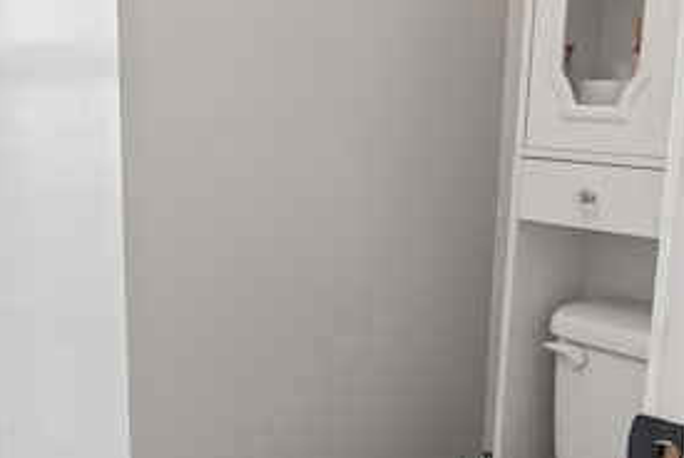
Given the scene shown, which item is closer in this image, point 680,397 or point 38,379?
point 680,397

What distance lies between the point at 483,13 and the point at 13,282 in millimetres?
1031

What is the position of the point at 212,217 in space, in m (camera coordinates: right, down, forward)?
(-0.21, -0.02, 1.79)

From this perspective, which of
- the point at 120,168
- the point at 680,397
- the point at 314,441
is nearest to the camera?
the point at 680,397

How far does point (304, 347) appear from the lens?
1.96 metres

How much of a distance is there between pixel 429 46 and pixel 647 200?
0.50m

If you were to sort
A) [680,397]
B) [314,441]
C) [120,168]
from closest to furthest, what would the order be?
1. [680,397]
2. [120,168]
3. [314,441]

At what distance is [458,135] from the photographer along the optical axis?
2.19m

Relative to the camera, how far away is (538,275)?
83.0 inches

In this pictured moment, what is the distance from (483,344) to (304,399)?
1.68ft

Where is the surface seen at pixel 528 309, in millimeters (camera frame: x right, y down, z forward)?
(346, 154, 2105)

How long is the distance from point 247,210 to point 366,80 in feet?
1.11

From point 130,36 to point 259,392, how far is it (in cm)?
65

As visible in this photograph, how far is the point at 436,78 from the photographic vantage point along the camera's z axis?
2.12 meters

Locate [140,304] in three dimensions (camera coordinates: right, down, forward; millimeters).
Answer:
(-317, 119, 1707)

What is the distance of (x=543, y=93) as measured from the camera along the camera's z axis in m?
1.98

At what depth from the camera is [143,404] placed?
1734 mm

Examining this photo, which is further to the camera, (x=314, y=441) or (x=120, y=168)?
(x=314, y=441)

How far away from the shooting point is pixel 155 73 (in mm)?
1677

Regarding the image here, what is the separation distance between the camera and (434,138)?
214 cm

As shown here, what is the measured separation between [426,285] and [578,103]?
46 cm

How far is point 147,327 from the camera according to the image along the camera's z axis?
5.65ft

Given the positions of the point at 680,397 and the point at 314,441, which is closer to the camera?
the point at 680,397
